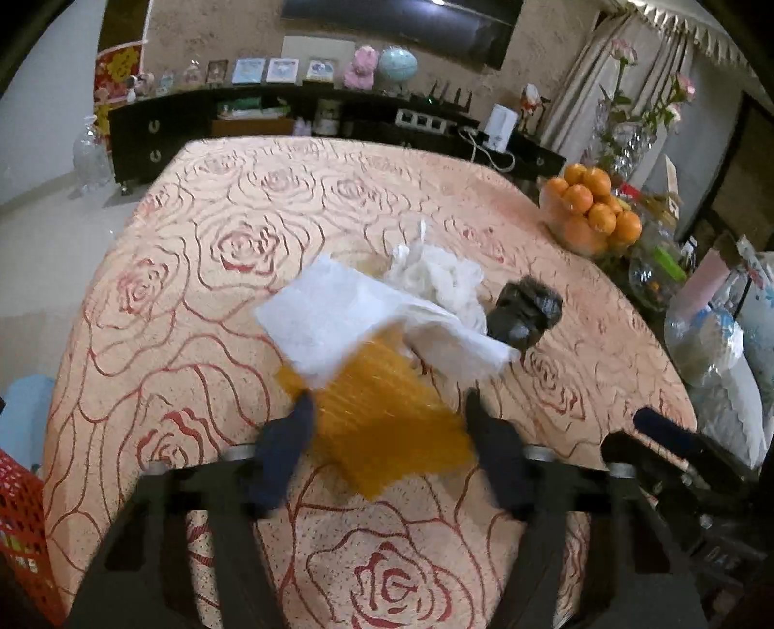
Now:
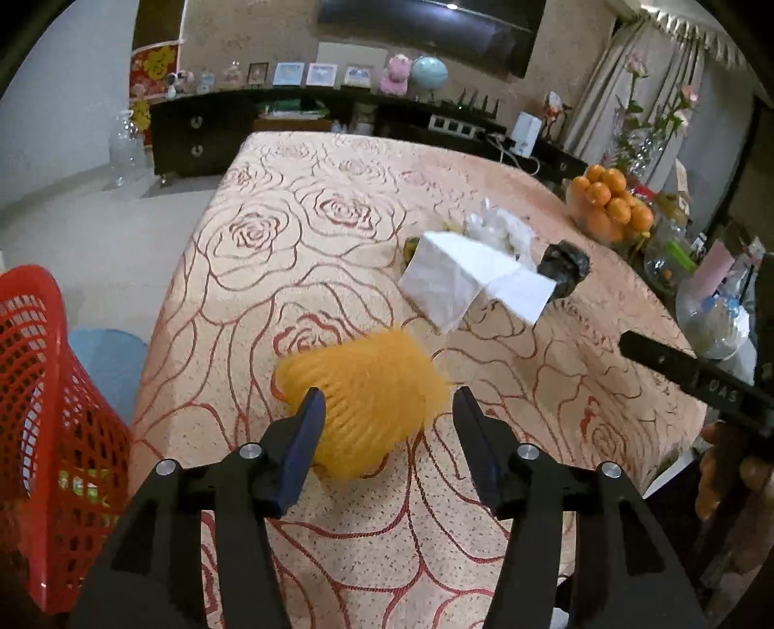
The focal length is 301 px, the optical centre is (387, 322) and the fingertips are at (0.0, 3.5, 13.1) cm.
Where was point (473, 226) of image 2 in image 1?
[398, 265]
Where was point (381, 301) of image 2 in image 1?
[257, 390]
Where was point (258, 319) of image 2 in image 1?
[125, 418]
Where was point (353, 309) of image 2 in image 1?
[221, 405]
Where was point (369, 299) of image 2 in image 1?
[243, 388]
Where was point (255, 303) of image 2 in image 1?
[123, 395]
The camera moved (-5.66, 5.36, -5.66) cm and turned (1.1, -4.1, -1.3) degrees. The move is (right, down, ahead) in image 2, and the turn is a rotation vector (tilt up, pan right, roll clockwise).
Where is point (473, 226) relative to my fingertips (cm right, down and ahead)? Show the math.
Match in image 1: (398, 265)
Lens distortion: too large to triangulate
Depth by eye ≈ 23.2 cm
Right of the camera ≈ 7.2 cm
Down from the camera ≈ -7.9 cm
Offset = (right, down, depth) - fingertips = (7.2, -7.9, 23.2) - (0.0, 3.5, 13.1) = (7.2, -11.4, 10.1) cm
Would the fingertips close on that exact spot? no
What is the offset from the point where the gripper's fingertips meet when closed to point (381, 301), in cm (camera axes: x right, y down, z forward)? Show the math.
Match in image 1: (257, 390)
Lens distortion: too large to triangulate
Depth by eye ≈ 21.1 cm
Right of the camera = (x - centre x) × depth / focal length = (381 - 387) × 21.1 / 301 = -0.4 cm
Down from the camera = (y - centre y) × depth / focal length = (301 - 322) × 21.1 / 301 = -1.5 cm
Offset = (right, down, depth) - fingertips = (-0.4, -1.5, 21.1) - (0.0, 3.5, 13.1) = (-0.4, -5.0, 8.0) cm
Would the fingertips close on that exact spot? no
